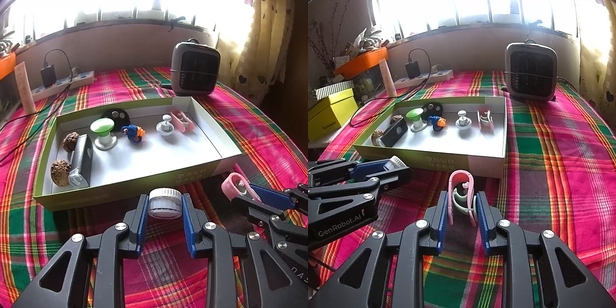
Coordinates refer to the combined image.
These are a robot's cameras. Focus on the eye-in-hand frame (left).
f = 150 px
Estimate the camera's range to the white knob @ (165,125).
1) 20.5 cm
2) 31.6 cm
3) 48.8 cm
1
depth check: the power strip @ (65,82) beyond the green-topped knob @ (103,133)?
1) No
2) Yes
2
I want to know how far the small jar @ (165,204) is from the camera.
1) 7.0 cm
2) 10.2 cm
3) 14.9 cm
2
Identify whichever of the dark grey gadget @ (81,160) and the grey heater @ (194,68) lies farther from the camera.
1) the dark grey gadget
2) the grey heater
2
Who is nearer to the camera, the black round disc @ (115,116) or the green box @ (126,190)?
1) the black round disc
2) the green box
2
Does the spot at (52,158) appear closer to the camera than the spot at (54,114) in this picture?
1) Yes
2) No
1
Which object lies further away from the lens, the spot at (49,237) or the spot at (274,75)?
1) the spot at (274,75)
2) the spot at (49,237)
1
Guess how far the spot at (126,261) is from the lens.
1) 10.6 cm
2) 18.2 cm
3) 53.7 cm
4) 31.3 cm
1
